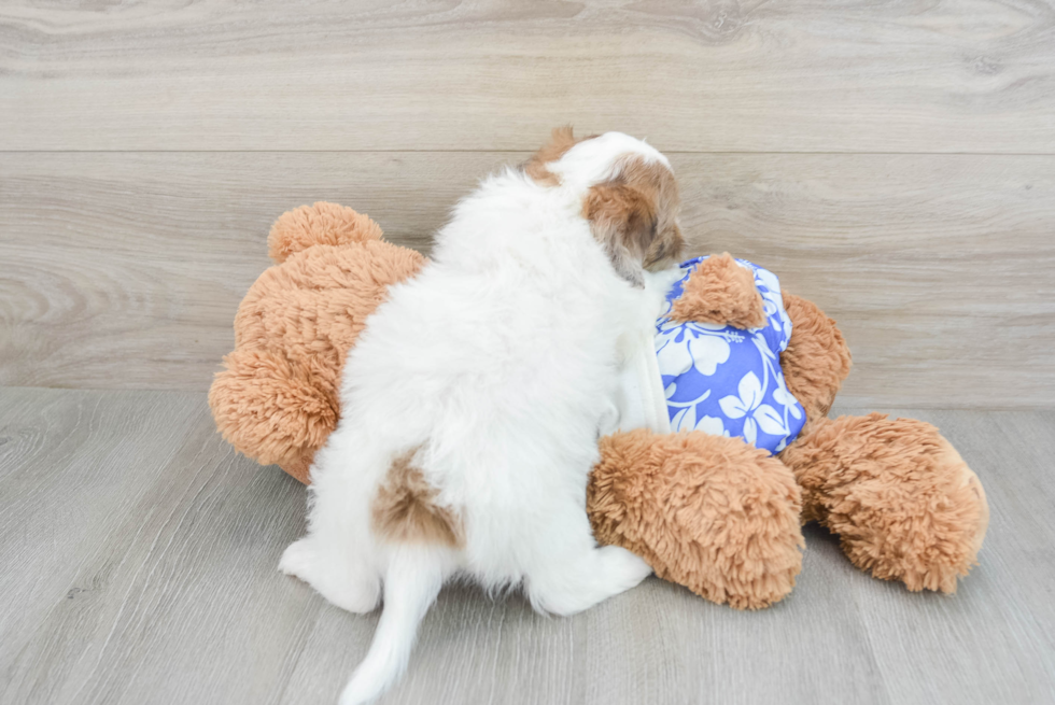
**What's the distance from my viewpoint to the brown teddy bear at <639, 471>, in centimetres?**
43.6

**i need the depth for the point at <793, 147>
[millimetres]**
517

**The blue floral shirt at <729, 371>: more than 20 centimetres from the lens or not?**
yes

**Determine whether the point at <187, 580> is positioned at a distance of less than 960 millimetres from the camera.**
yes

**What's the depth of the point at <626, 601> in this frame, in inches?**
17.2

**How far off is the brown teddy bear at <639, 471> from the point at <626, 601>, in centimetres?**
6.3

